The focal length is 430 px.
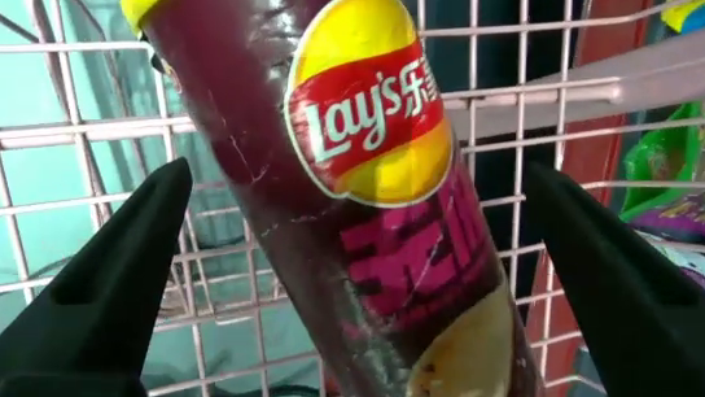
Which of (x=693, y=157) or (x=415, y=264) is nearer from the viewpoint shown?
(x=415, y=264)

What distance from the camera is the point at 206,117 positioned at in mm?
101

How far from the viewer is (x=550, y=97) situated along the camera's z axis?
20.1 cm

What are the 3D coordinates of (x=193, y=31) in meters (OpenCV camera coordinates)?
(-0.035, -0.037, 0.090)

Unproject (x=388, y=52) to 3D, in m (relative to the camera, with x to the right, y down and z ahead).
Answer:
(0.008, -0.034, 0.097)

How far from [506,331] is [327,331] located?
0.172 feet

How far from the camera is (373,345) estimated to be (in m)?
0.113

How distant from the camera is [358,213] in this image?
0.101m

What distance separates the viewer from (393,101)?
3.87 inches

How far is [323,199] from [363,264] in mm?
20

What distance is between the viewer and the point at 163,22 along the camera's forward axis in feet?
0.304

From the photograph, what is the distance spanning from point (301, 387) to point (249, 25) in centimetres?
84.3

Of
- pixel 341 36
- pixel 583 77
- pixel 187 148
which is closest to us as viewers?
pixel 341 36

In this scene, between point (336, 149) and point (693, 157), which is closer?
point (336, 149)

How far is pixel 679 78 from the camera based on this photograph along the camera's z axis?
179mm

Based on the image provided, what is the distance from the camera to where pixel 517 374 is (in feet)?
0.421

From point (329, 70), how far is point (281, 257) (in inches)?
2.02

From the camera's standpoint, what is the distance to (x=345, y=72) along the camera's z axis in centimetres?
9.2

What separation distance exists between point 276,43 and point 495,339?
0.099m

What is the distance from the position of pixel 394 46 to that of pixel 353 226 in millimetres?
44

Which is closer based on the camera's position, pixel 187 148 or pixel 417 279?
pixel 417 279

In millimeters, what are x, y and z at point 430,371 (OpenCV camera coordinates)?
(21, 47, 115)

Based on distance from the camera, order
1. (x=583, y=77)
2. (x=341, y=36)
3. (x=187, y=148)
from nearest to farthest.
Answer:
(x=341, y=36)
(x=583, y=77)
(x=187, y=148)
